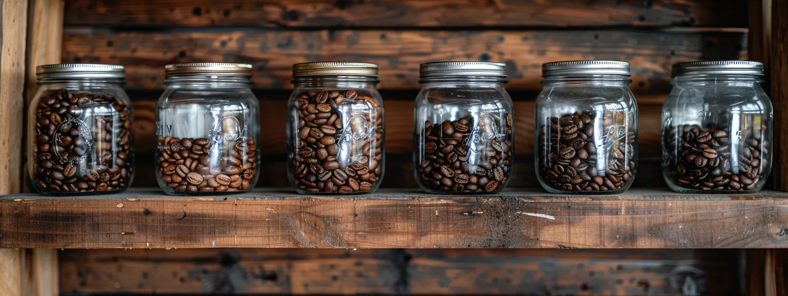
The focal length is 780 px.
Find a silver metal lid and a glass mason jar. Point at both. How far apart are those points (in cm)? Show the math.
Silver metal lid: at (719, 68), depth ≈ 69.4 cm
Glass mason jar: at (585, 127), depth ≈ 67.0 cm
Difference across the image ≈ 13.6 cm
Depth difference = 69.4 − 67.0 = 2.4 cm
Straight-line distance = √(difference across the image² + depth difference²) = √(13.6² + 2.4²) = 13.8 cm
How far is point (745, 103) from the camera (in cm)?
68.8
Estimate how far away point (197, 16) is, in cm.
78.9
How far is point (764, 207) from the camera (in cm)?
65.0
